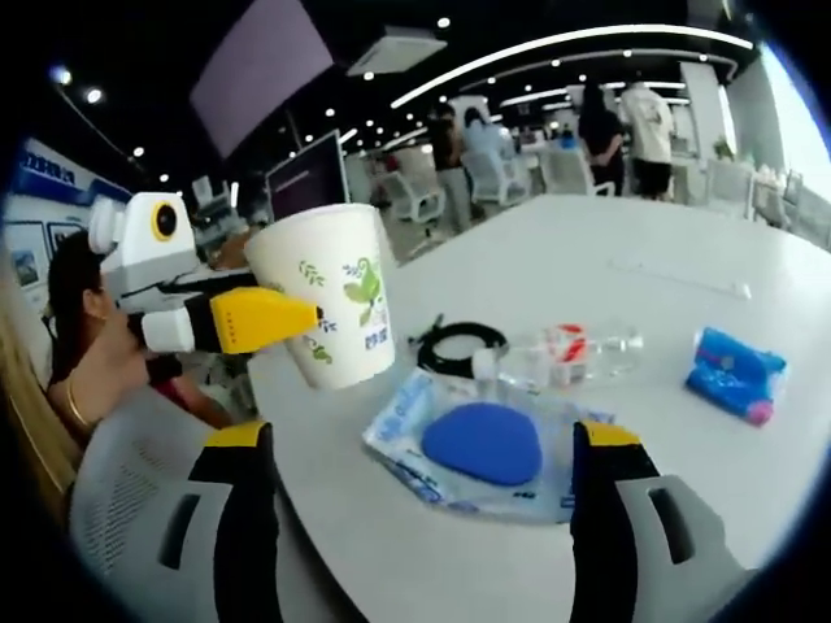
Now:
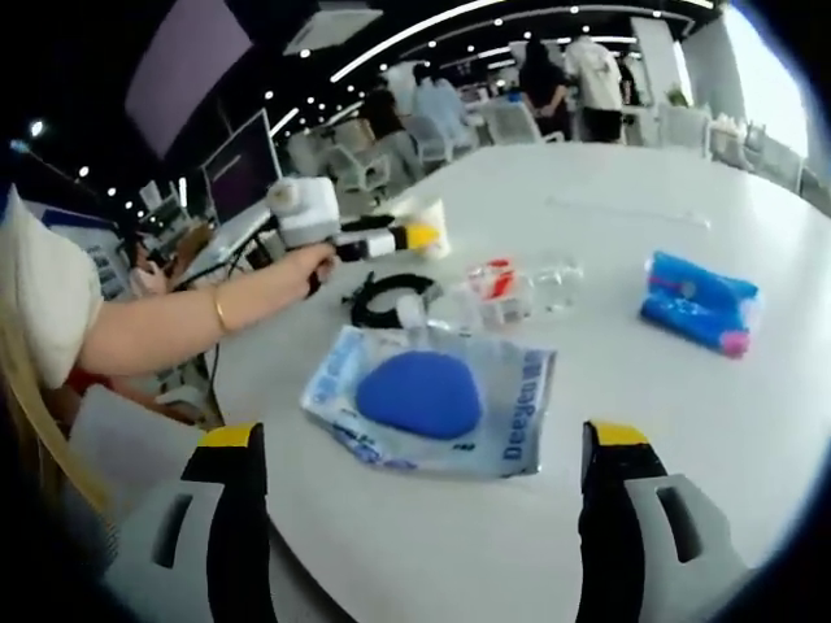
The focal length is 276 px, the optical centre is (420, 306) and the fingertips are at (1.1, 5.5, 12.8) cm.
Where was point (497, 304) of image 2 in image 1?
[567, 367]
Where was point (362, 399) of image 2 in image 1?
[429, 442]
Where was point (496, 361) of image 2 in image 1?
[560, 419]
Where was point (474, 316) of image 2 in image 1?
[544, 375]
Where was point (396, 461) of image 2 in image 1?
[460, 503]
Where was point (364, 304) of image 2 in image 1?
[430, 347]
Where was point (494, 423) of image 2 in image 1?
[554, 475]
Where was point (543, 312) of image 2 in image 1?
[605, 376]
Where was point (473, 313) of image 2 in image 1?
[543, 372]
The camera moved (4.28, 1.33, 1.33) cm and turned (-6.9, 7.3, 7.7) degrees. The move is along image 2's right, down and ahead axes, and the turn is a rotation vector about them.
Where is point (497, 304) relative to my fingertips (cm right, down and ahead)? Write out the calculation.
Match in image 1: (567, 367)
Lens distortion: too large to triangulate
Depth by eye ≈ 22.5 cm
Right of the camera = (x - centre x) * depth / focal length = (497 - 420) * 22.5 / 276 = 6.3 cm
Down from the camera = (y - centre y) * depth / focal length = (304 - 306) * 22.5 / 276 = -0.2 cm
Offset = (right, down, depth) - fingertips = (6.3, -0.2, 22.5) - (1.1, 5.5, 12.8) = (5.2, -5.7, 9.7) cm
Between the fingers? no
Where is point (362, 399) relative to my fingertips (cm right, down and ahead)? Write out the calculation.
Match in image 1: (429, 442)
Lens distortion: too large to triangulate
Depth by eye ≈ 22.7 cm
Right of the camera ≈ -5.0 cm
Down from the camera ≈ 8.1 cm
Offset = (right, down, depth) - fingertips = (-5.0, 8.1, 22.7) - (1.1, 5.5, 12.8) = (-6.1, 2.6, 9.9) cm
Between the fingers? no
